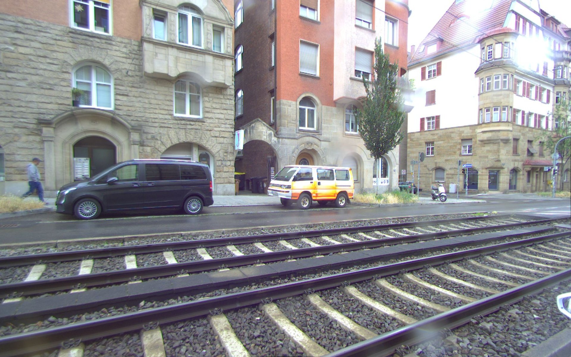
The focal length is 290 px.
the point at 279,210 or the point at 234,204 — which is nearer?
the point at 279,210

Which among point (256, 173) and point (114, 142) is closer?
point (114, 142)

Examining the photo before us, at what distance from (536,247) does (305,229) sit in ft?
18.9

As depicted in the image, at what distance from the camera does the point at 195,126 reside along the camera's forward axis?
15.2 meters

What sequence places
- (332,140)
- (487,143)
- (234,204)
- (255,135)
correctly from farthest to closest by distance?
(487,143), (332,140), (255,135), (234,204)

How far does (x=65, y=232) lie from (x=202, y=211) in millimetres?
4536

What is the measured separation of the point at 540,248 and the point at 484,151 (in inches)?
1200

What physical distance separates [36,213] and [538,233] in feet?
49.6

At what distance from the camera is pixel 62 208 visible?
881 cm

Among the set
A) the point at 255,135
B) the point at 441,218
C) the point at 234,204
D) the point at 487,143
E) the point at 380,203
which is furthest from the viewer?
the point at 487,143

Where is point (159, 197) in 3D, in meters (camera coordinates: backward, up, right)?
(-10.05, -0.56, -4.40)

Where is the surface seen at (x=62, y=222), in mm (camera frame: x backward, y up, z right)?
(-8137, -1111, -6253)

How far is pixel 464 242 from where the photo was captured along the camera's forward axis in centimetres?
708

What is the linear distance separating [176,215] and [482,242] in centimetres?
912

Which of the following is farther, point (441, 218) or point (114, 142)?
point (114, 142)

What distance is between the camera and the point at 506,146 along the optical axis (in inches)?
1290

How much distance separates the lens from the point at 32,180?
417 inches

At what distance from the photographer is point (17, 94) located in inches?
458

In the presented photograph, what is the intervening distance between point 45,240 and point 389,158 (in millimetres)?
21454

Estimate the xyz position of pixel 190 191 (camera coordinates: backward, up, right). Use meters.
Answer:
(-10.57, -0.36, -3.50)

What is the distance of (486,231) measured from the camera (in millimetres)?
8137

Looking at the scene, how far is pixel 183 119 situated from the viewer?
14.9 m

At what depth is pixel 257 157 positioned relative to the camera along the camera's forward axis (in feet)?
67.6
